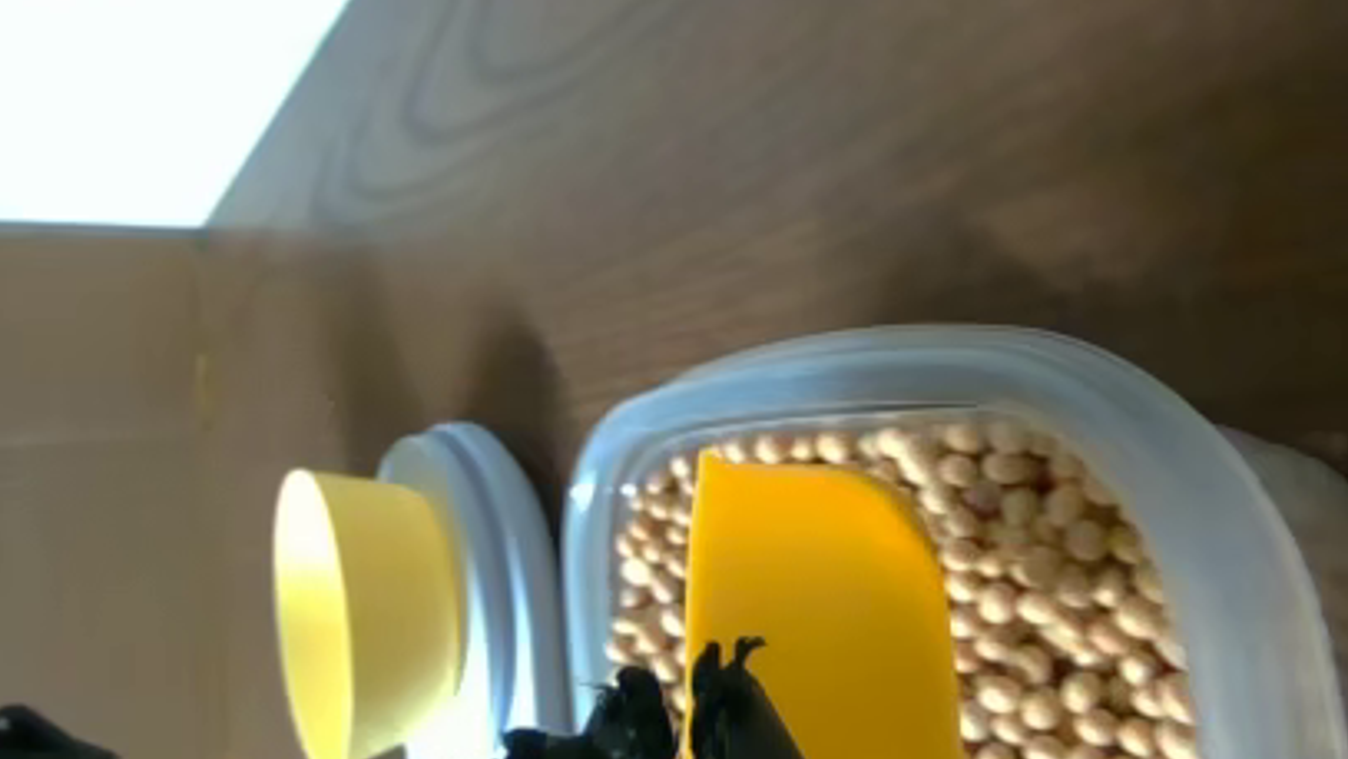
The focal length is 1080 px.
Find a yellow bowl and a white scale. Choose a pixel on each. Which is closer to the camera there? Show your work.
Yellow bowl: pixel (369, 568), depth ~ 38.7 cm
White scale: pixel (448, 462), depth ~ 43.0 cm
Compare the depths: 38.7 < 43.0
Closer: yellow bowl
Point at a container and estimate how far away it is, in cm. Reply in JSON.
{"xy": [1266, 541], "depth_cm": 11.6}
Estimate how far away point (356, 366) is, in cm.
65.8
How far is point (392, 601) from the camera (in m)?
0.387
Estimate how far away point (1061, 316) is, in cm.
21.5
